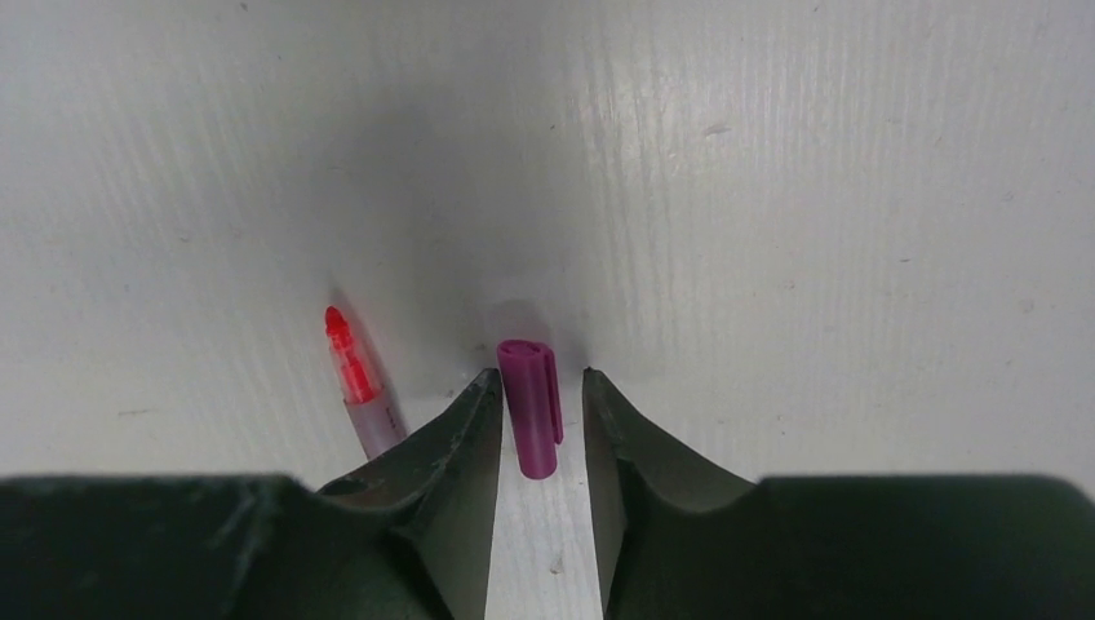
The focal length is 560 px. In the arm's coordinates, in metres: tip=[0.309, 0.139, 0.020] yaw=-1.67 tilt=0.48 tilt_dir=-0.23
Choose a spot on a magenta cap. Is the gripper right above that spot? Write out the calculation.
Magenta cap: at (530, 411)
Going straight down, the gripper lands at: (543, 381)
Error right in the image ≈ -0.004 m
Error up in the image ≈ -0.007 m
Image right, in the arm's axes = (cos(yaw), sin(yaw)) = (cos(-1.67), sin(-1.67)) = (-0.099, -0.995)
Image up, in the arm's axes = (-sin(yaw), cos(yaw)) = (0.995, -0.099)
Move = error right × image right + error up × image up = -0.004 × (-0.099, -0.995) + (-0.007) × (0.995, -0.099) = (-0.007, 0.005) m
New position = tip + move = (0.309, 0.139) + (-0.007, 0.005) = (0.302, 0.144) m
Distance to move = √((-0.007)² + 0.005²) = 0.009 m
Lined up (within 0.02 m)? 0.009 < 0.02, so yes
